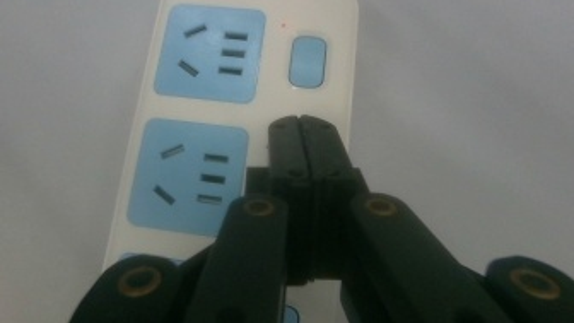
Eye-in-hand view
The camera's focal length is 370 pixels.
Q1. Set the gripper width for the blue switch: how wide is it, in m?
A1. 0.011

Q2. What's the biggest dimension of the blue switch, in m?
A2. 0.018

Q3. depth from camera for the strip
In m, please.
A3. 0.123

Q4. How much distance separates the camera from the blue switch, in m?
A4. 0.123

